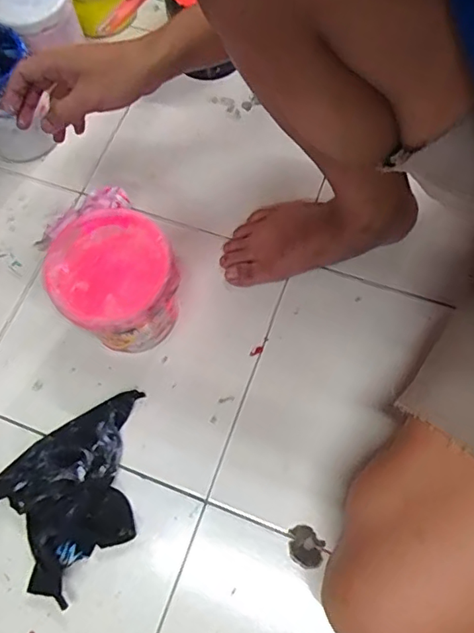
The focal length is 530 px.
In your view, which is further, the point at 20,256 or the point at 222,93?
the point at 222,93

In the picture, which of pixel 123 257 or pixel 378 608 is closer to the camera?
pixel 378 608

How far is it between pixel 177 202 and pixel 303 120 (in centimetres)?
36.8

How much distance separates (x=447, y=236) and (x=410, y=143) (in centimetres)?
29.6

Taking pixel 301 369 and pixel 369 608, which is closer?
pixel 369 608

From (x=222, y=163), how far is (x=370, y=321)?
29.6 cm

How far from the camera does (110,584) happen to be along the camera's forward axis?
1.747 feet

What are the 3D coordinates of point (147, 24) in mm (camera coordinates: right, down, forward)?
(-141, -459, 812)

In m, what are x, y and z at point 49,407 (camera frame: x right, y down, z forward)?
(-0.210, 0.103, 0.590)

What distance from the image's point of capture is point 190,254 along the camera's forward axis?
0.646 meters

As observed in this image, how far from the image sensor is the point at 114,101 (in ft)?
1.523

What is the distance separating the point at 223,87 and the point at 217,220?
0.666ft

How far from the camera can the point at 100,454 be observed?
0.558 metres

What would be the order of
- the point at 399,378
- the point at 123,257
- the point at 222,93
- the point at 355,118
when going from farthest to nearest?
the point at 222,93
the point at 399,378
the point at 123,257
the point at 355,118

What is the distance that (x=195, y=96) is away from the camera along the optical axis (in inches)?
29.04

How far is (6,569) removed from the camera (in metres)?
0.537

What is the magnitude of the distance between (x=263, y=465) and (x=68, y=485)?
0.201m

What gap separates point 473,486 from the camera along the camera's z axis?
38.6 centimetres

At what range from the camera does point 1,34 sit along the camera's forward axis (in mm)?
634

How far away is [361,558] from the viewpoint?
39.8 centimetres

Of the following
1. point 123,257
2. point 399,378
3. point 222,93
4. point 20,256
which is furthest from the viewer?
point 222,93

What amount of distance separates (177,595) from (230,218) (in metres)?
0.446

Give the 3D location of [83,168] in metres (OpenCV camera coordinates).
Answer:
(-0.211, -0.204, 0.715)
